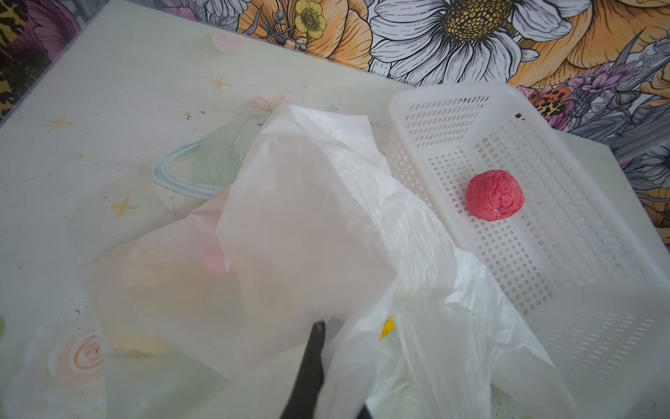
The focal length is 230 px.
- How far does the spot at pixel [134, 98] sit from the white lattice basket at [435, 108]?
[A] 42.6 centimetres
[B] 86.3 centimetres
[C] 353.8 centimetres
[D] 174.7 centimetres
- A
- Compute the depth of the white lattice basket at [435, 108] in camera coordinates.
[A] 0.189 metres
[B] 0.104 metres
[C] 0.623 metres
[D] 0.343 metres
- D
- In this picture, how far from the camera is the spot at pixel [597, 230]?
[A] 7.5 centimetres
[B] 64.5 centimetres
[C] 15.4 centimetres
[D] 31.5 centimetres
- D
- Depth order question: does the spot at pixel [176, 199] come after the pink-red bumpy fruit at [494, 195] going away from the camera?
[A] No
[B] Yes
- A
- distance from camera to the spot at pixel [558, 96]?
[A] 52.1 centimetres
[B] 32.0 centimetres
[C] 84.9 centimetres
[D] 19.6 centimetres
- A
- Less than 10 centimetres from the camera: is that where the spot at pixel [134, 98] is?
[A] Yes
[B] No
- B
